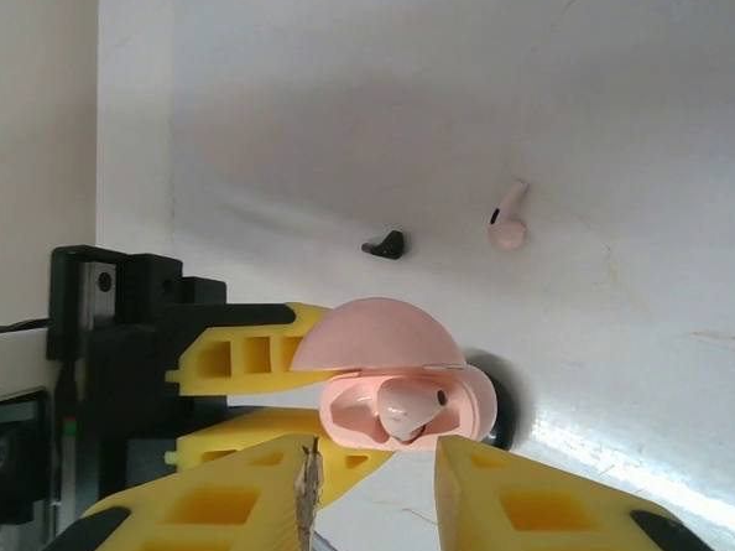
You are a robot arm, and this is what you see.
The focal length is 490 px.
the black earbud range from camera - 272 millimeters.
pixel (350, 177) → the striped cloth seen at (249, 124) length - Striped cloth not visible.
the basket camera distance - Not in view.
